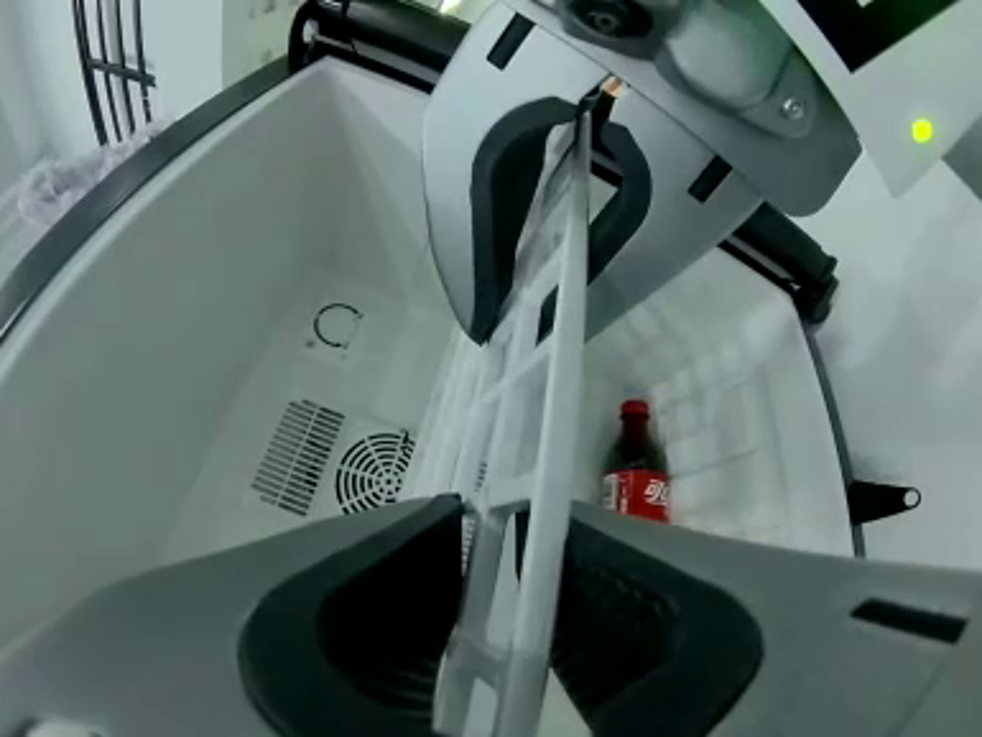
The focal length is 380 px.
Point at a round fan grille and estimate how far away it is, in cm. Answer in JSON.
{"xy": [376, 465], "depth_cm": 29.0}
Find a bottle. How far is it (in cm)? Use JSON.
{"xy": [636, 467], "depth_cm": 32.5}
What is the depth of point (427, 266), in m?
0.342
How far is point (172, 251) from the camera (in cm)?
14.3
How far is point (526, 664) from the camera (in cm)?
6.1
